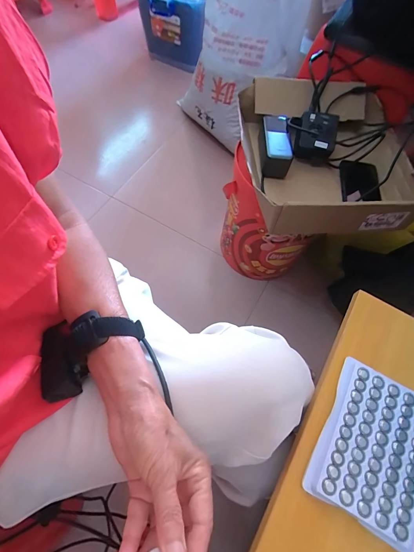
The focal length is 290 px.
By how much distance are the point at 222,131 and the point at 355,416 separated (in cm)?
97.8

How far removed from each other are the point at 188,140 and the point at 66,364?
1.12m

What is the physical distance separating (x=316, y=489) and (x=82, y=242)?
1.022 ft

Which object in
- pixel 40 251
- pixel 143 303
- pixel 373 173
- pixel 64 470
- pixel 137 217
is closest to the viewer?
pixel 40 251

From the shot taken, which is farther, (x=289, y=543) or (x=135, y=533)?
(x=289, y=543)

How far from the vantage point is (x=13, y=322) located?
0.864 feet

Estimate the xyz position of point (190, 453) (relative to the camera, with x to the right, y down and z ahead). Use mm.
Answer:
(-13, 144, 239)

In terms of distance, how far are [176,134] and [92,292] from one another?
3.761 ft

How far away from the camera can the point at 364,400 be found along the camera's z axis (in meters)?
0.28

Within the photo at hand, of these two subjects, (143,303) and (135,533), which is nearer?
(135,533)

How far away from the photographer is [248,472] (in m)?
0.31

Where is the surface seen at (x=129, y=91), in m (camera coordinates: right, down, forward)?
(-0.366, -0.870, 1.381)

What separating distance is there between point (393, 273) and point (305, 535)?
54.2 centimetres

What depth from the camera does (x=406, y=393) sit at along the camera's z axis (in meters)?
0.28

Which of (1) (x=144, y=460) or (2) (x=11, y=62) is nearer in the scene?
(2) (x=11, y=62)

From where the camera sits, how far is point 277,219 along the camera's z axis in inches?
20.70

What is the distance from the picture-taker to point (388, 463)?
0.26 metres

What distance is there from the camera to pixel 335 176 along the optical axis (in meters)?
0.64

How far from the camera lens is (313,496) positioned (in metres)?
0.25

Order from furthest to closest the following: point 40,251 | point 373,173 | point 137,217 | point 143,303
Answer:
point 137,217 → point 373,173 → point 143,303 → point 40,251

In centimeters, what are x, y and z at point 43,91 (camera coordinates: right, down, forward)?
(-10.8, -12.1, 19.3)

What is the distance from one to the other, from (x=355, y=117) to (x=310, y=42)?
1.876 feet

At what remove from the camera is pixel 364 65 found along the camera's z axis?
0.66m
